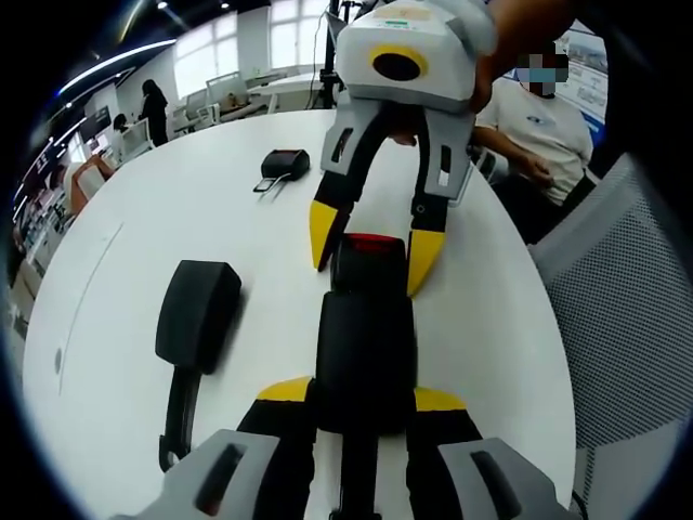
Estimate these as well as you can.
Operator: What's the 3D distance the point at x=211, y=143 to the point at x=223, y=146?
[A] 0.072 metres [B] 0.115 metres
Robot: A
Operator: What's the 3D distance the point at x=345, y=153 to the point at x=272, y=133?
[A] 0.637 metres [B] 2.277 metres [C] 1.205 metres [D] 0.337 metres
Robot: D
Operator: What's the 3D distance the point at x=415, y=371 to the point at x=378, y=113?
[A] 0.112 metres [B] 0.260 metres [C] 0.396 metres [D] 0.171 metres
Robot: D
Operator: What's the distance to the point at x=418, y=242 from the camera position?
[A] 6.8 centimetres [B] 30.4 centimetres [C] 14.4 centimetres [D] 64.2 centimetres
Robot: C
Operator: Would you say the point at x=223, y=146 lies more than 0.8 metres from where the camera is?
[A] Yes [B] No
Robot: B
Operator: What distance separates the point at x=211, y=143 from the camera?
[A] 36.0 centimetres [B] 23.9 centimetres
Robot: A
